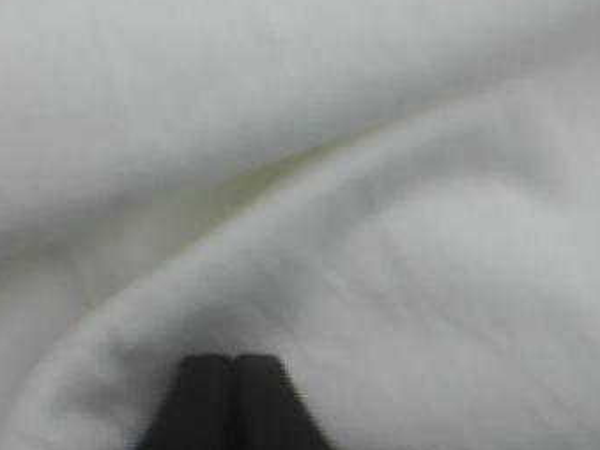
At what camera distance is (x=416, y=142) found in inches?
4.99

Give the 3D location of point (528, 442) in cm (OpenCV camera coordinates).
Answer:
(3.1, 3.0, 12.6)

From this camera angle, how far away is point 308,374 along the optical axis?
0.12 m

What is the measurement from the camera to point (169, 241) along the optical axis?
125mm

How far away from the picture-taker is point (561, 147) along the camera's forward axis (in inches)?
5.19

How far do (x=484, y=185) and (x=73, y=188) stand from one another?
5.9 cm

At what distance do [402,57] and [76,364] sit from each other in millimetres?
60

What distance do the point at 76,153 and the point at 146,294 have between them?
23 mm

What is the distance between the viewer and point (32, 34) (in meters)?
0.11

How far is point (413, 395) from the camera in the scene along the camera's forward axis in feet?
0.41

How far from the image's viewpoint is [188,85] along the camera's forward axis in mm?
111

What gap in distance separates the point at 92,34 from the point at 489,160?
5.9cm

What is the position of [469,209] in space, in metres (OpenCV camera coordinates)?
(0.024, -0.002, 0.129)

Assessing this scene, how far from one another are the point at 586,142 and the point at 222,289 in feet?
0.19

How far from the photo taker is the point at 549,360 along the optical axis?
0.13 m

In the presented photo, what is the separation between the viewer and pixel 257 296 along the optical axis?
0.401ft

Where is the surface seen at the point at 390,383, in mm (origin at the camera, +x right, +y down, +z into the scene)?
(12, 22, 125)

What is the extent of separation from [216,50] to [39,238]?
3.4 cm
